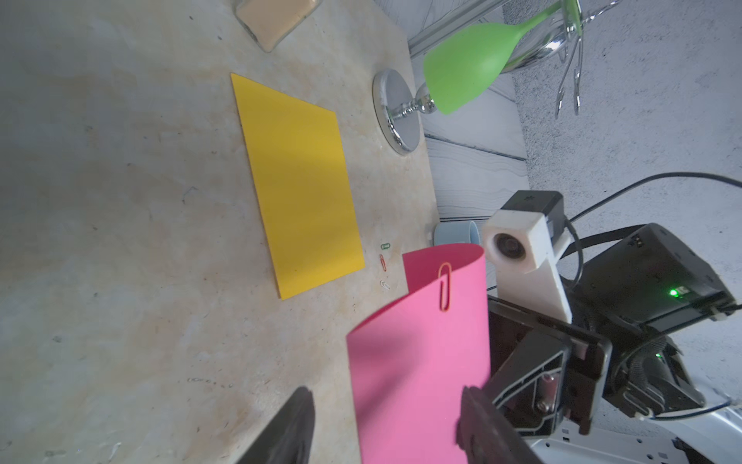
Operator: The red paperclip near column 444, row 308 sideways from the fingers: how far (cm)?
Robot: 2.7 cm to the right
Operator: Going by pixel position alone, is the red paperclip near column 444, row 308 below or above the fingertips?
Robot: above
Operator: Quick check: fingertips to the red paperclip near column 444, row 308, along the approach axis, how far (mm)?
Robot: 24 mm
